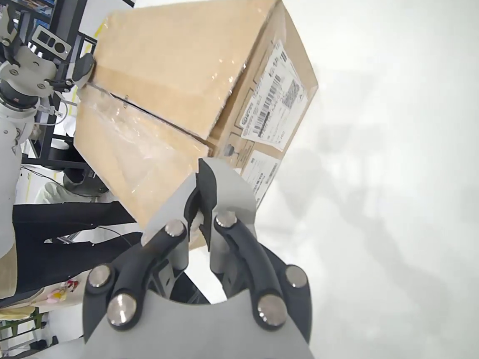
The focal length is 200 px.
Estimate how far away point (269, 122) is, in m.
0.217
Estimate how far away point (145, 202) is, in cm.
22.2
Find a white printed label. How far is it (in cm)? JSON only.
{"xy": [276, 105], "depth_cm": 21.3}
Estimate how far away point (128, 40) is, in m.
0.264
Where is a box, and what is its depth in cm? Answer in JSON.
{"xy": [187, 82], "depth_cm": 18.8}
